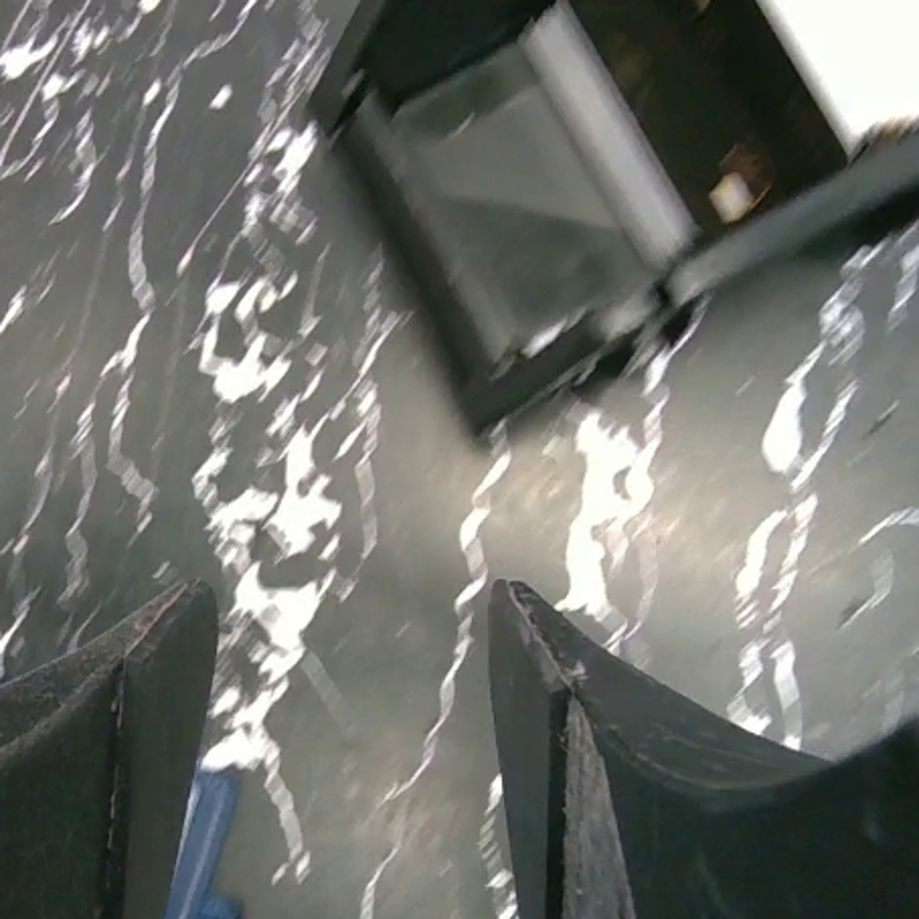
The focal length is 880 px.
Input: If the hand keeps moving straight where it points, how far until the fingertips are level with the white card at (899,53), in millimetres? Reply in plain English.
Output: That'd be 149 mm.
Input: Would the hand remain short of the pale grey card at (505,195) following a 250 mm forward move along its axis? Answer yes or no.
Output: No.
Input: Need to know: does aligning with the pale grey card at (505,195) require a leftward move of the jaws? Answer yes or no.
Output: No.
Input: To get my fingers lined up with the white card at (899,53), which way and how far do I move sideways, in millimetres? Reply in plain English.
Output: 142 mm right, more or less.
